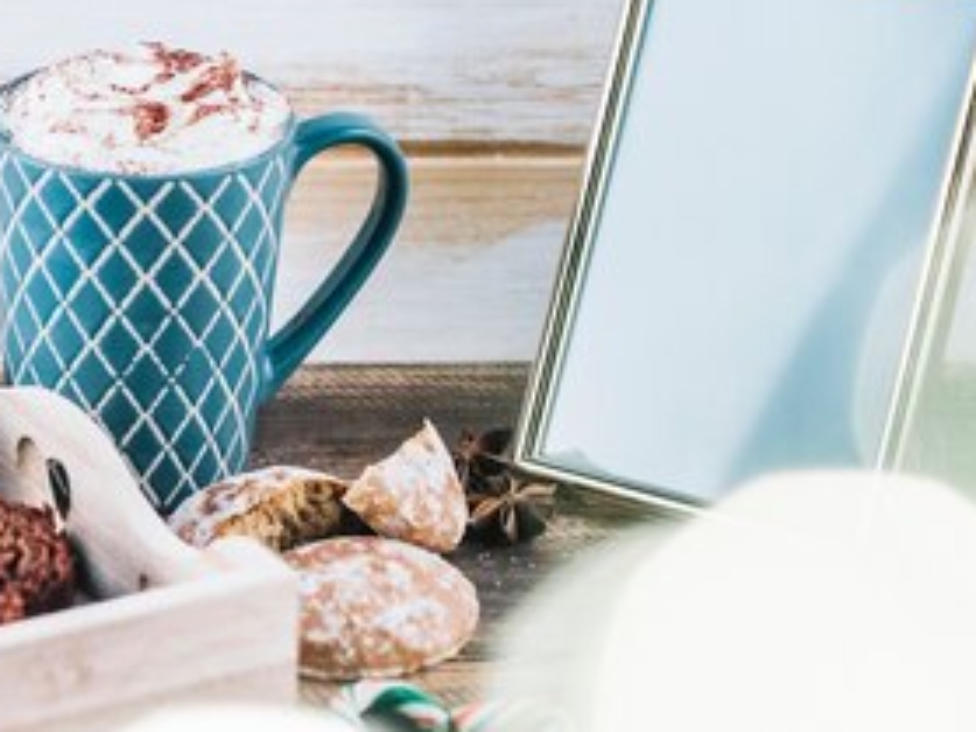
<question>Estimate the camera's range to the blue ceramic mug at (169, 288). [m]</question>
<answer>0.985 meters.</answer>
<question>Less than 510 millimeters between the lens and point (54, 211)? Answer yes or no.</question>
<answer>No.</answer>
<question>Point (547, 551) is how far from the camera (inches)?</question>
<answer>39.9 inches.</answer>
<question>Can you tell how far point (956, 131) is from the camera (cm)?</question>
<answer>96.7 centimeters.</answer>
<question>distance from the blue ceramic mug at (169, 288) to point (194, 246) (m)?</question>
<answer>0.014 meters.</answer>
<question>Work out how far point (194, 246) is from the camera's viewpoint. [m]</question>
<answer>0.980 meters.</answer>
